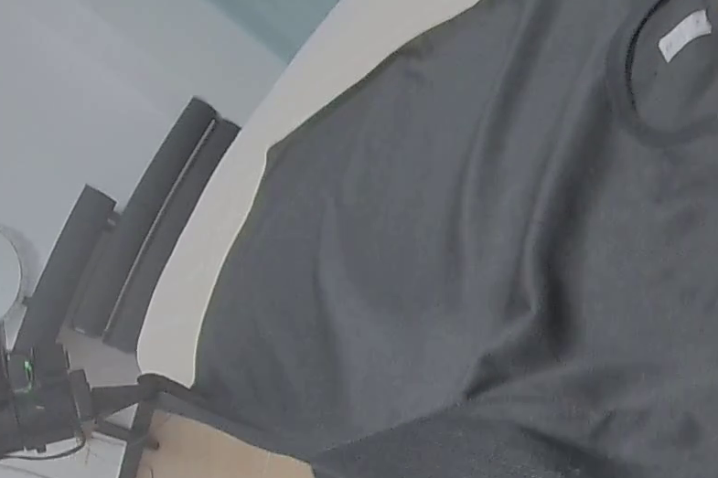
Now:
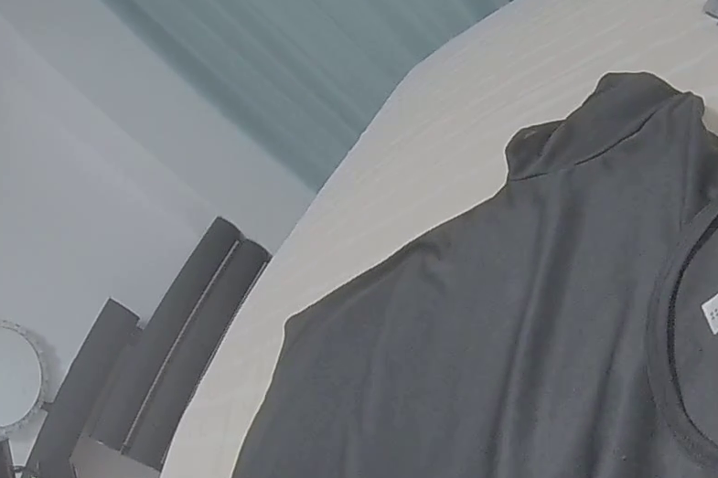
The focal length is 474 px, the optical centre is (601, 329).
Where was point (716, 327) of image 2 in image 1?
[669, 55]
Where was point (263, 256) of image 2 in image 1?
[237, 130]
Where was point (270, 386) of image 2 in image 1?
[252, 207]
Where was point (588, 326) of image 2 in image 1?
[556, 73]
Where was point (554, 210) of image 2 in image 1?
[532, 0]
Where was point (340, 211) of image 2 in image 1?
[323, 56]
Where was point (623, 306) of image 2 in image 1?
[588, 53]
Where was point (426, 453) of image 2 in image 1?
[400, 200]
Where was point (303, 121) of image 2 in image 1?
out of view
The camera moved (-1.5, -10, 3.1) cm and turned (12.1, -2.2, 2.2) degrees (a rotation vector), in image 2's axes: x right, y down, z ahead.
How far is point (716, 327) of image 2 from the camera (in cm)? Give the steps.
Same point in image 1: (669, 55)
Lens distortion: too large to triangulate
Depth ≈ 23.6 cm
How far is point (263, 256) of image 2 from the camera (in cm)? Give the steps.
Same point in image 1: (237, 130)
Lens distortion: too large to triangulate
Depth ≈ 210.4 cm
